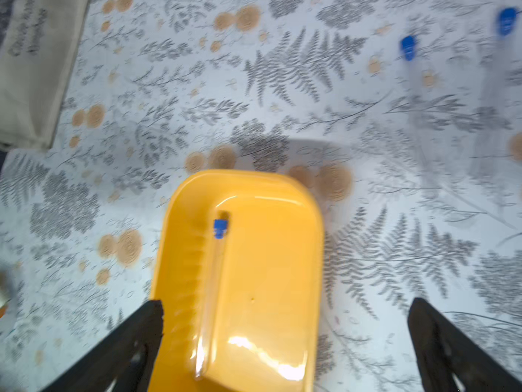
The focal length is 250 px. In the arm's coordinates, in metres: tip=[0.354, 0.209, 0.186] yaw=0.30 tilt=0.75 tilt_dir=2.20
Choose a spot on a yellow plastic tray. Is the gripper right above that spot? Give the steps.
Yellow plastic tray: pixel (264, 322)
Spot straight below the gripper: (322, 273)
Offset right in the picture ≈ -0.071 m
Offset up in the picture ≈ -0.058 m
Picture right, in the arm's axes = (cos(yaw), sin(yaw)) = (cos(0.30), sin(0.30)) = (0.955, 0.296)
Picture up, in the arm's axes = (-sin(yaw), cos(yaw)) = (-0.296, 0.955)
Move = offset right × picture right + offset up × picture up = -0.071 × (0.955, 0.296) + (-0.058) × (-0.296, 0.955) = (-0.051, -0.076) m
Target = tip + move = (0.354, 0.209) + (-0.051, -0.076) = (0.303, 0.133) m
Distance to move = √((-0.051)² + (-0.076)²) = 0.092 m
Lined up (within 0.02 m)? 0.092 ≥ 0.02, so no
